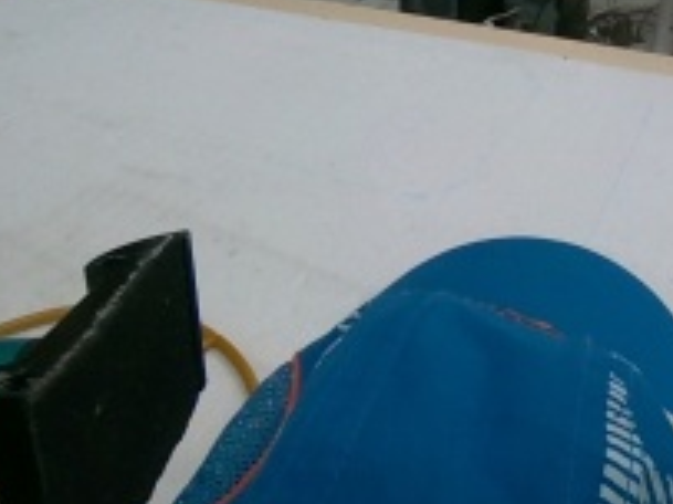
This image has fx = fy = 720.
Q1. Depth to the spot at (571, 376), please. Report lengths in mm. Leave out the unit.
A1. 140

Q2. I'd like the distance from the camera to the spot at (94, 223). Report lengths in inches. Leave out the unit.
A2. 14.8

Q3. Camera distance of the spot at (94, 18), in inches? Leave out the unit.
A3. 24.5

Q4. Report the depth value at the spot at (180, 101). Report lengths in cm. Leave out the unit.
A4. 48.3

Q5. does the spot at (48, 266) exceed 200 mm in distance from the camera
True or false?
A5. true

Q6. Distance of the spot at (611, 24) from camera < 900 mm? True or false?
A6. false

